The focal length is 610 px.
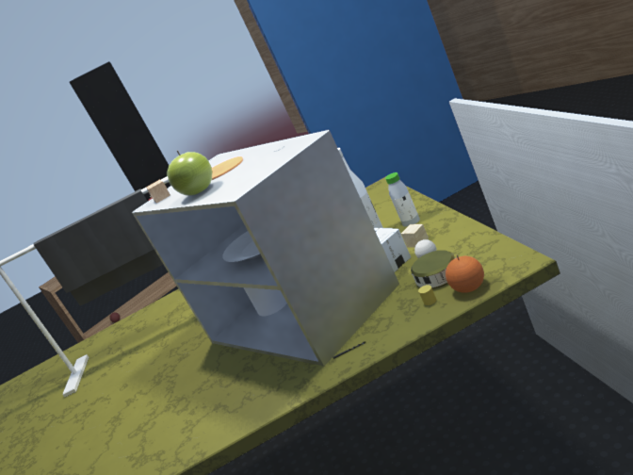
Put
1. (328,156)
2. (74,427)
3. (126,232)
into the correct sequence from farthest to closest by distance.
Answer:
(126,232) > (74,427) > (328,156)

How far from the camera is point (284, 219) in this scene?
100.9 cm

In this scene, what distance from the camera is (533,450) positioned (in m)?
1.67

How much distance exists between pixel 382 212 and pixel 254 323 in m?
0.46

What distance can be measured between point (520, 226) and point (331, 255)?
0.89 metres

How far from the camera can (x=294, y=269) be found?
1.02 metres

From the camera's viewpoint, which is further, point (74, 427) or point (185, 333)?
point (185, 333)

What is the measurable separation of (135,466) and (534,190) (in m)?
1.14

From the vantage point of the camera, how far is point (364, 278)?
1134 millimetres

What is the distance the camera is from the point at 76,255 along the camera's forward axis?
1384 millimetres

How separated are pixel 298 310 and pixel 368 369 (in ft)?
0.50

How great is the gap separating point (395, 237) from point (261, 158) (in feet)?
1.06

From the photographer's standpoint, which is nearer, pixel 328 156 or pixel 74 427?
pixel 328 156

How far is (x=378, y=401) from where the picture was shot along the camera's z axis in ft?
6.99

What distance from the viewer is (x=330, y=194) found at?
1080 mm

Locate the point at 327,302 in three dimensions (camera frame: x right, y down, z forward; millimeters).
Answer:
(19, 113, 1071)

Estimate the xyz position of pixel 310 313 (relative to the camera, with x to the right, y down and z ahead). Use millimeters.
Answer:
(-10, 129, 1044)

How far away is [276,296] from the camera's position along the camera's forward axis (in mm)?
1300

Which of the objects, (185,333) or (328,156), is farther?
(185,333)

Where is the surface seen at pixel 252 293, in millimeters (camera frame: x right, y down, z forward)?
(-134, 118, 1292)

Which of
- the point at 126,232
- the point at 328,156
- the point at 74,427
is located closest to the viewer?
the point at 328,156

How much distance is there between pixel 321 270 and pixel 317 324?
9.4cm

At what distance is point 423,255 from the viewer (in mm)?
1182
